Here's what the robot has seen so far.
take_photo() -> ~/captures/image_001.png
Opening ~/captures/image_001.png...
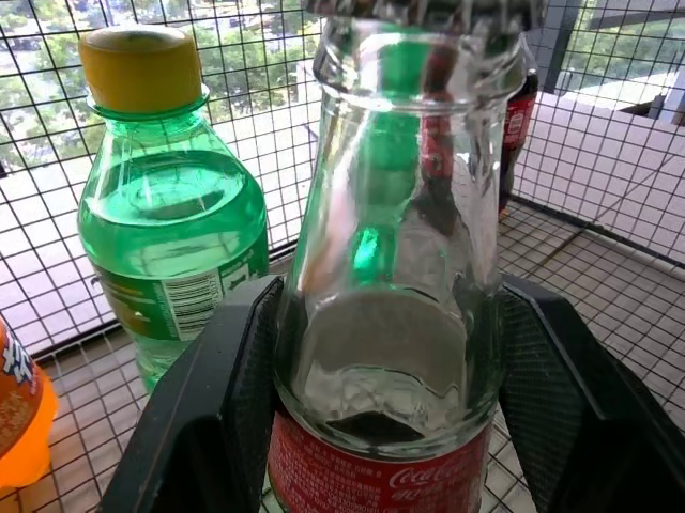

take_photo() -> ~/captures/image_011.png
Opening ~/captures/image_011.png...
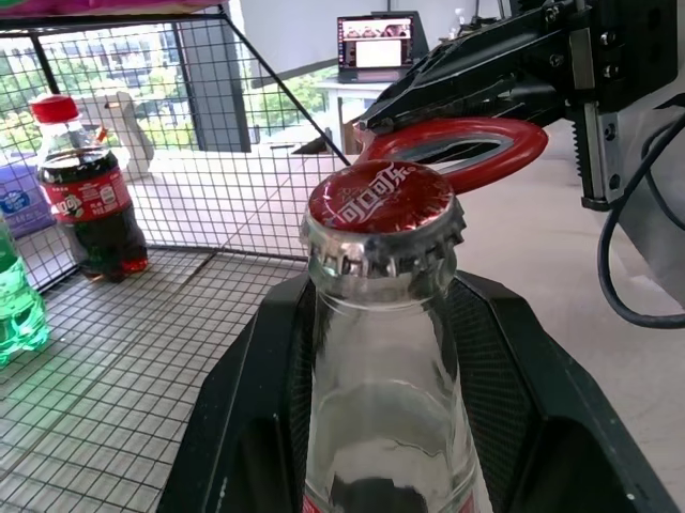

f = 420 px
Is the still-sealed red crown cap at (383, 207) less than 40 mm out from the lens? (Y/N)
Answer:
N.
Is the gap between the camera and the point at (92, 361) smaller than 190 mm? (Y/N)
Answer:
N.
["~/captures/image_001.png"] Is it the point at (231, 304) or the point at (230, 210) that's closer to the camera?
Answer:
point at (231, 304)
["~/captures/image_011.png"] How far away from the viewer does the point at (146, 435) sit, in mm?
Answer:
233
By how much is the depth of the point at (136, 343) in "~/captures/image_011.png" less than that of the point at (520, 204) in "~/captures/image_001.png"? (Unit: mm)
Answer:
60
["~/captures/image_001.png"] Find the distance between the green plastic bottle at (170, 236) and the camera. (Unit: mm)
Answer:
125
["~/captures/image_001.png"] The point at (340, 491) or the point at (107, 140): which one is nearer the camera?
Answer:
point at (340, 491)
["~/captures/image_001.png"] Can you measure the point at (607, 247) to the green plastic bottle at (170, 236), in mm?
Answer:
312
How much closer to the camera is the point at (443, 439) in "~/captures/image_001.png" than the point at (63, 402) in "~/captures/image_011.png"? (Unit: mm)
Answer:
185
